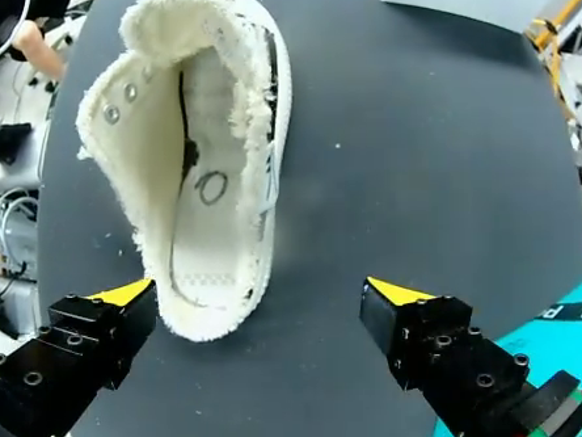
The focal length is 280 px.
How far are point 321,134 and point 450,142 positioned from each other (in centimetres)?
12.2

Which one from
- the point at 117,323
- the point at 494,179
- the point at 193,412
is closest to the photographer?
the point at 117,323

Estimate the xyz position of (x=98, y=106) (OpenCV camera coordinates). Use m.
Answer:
(-0.096, -0.054, 0.107)

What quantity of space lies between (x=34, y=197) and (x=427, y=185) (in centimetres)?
110.1

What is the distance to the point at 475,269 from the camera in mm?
203

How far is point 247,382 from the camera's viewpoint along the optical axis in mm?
182

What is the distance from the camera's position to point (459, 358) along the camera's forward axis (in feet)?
0.192

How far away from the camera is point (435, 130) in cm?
21.6

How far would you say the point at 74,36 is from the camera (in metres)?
0.957

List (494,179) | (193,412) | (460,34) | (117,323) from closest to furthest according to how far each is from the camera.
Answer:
1. (117,323)
2. (193,412)
3. (494,179)
4. (460,34)

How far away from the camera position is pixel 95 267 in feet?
0.602

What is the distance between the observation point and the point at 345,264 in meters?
0.197

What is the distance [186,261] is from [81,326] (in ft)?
0.395

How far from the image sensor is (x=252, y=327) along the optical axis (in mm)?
188

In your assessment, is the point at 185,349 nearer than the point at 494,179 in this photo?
Yes

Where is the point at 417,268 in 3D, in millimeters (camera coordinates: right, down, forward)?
(99, 41, 200)

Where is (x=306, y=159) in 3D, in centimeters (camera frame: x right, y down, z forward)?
(1.2, -4.4, 20.5)

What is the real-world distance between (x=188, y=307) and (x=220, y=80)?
17.8 centimetres

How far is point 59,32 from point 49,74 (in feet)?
1.936

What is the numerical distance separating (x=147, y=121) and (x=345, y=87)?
162 millimetres

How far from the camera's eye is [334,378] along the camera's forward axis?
0.186 metres

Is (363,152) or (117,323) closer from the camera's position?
(117,323)
